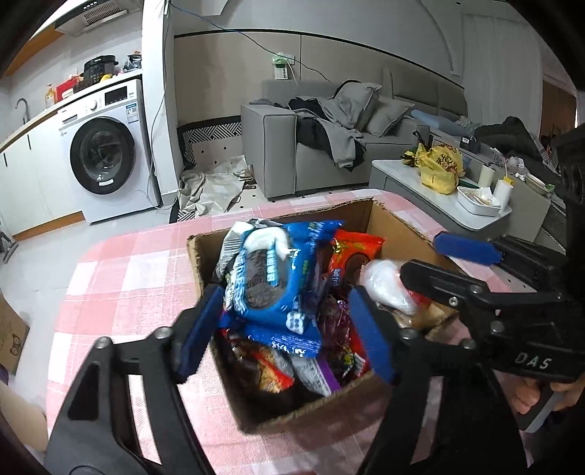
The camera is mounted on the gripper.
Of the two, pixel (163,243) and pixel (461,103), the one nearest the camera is pixel (163,243).
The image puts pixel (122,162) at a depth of 1.09 m.
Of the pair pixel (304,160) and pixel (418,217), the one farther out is pixel (304,160).
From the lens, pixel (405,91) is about 2.10 m away.
